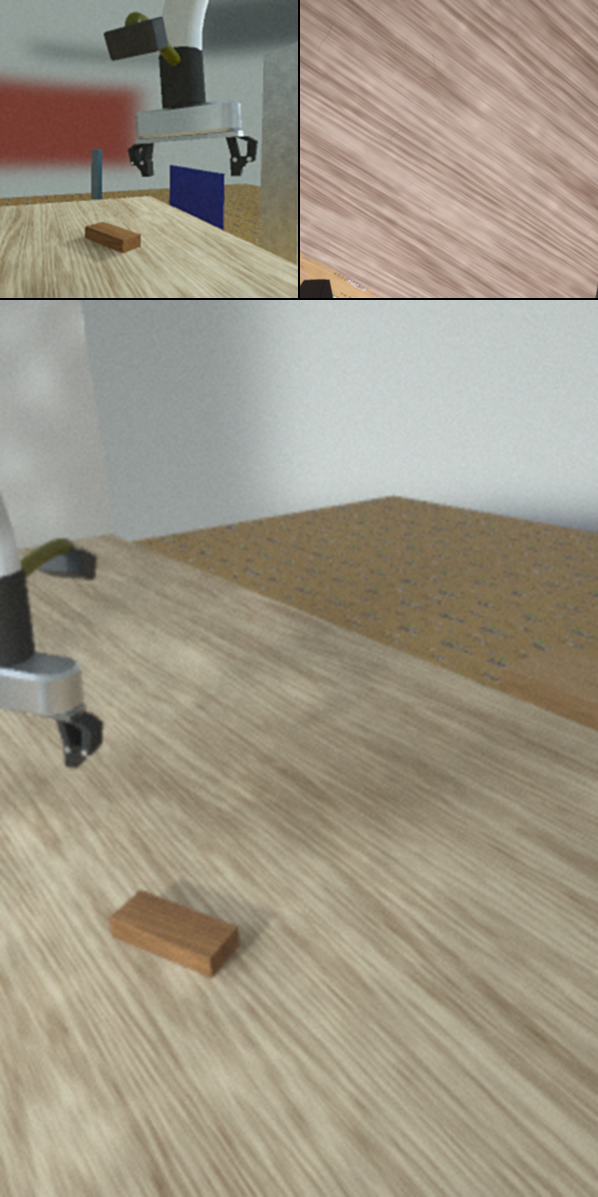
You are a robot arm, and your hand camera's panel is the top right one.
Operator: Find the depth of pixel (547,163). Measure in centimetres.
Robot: Looks like 27.5 centimeters.
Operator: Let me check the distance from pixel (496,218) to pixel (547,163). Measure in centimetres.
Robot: Roughly 6.0 centimeters.
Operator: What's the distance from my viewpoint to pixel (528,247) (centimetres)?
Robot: Its depth is about 31.1 centimeters.
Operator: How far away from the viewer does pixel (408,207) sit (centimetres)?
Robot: Roughly 29.7 centimeters from the viewpoint.
